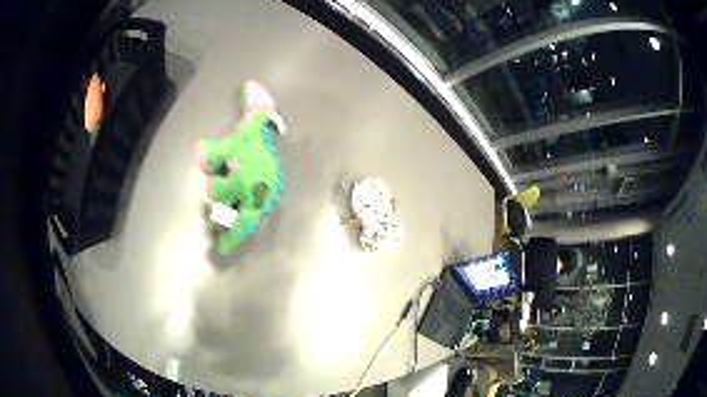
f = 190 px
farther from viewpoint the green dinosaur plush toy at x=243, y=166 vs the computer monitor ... the computer monitor
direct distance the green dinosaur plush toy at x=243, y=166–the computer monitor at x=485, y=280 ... 32.3 inches
